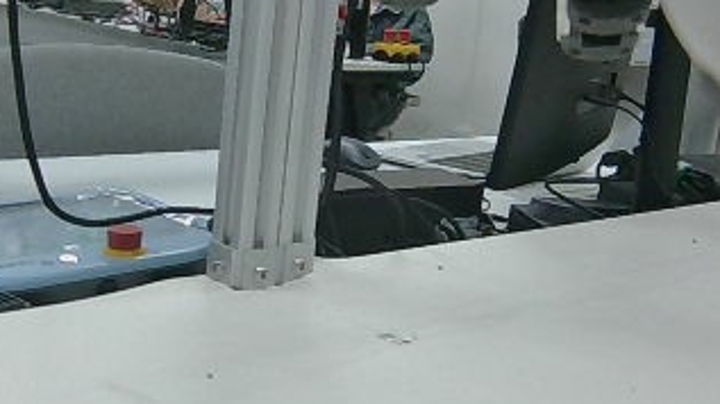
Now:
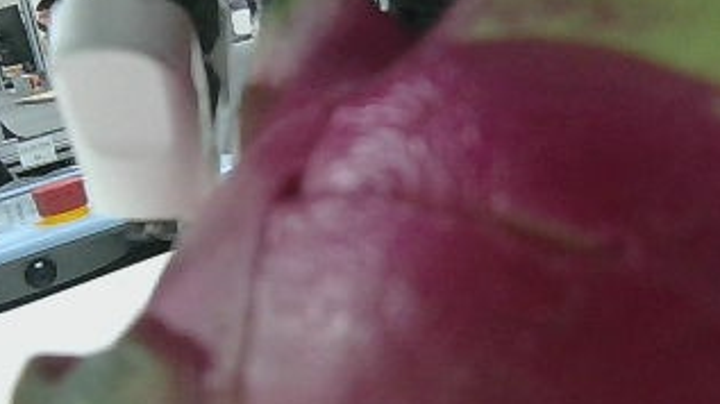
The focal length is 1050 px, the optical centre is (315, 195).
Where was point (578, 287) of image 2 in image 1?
out of view
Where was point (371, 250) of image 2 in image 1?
out of view
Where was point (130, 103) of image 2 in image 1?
out of view
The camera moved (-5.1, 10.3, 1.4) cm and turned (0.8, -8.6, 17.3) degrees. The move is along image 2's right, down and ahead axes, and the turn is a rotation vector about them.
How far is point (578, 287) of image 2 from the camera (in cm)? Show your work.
Same point in image 1: out of view, so can't triangulate
Estimated depth ≈ 7.0 cm
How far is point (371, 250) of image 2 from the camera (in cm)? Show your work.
Same point in image 1: out of view, so can't triangulate
Estimated depth ≈ 7.6 cm
